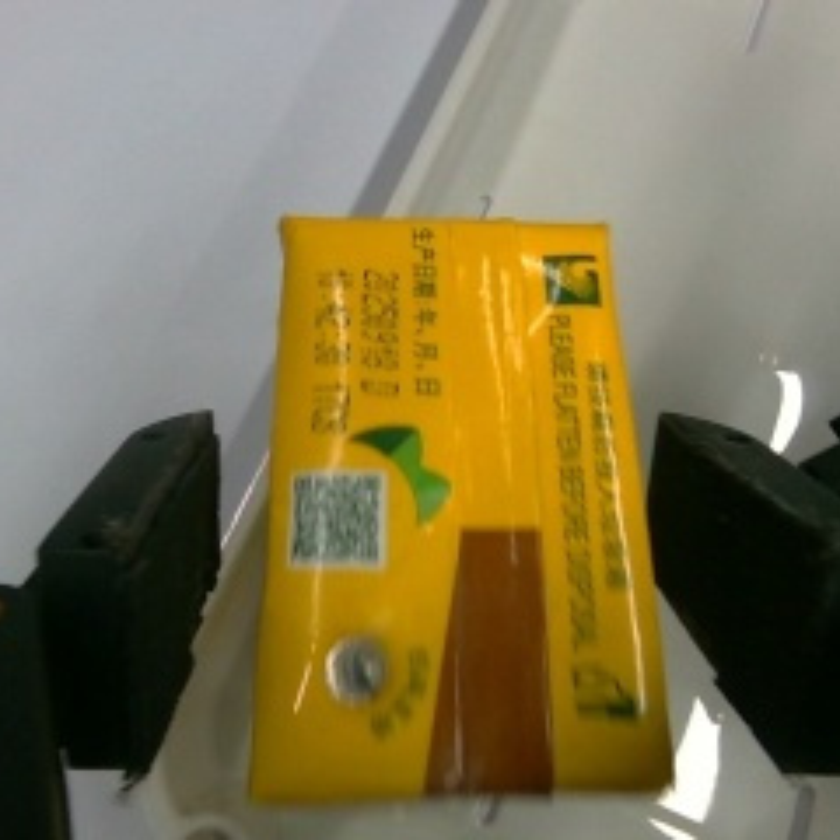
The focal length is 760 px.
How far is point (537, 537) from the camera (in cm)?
9.1
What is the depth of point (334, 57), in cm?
23.7
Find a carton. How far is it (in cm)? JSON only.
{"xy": [449, 509], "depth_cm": 9.2}
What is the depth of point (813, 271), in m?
0.214
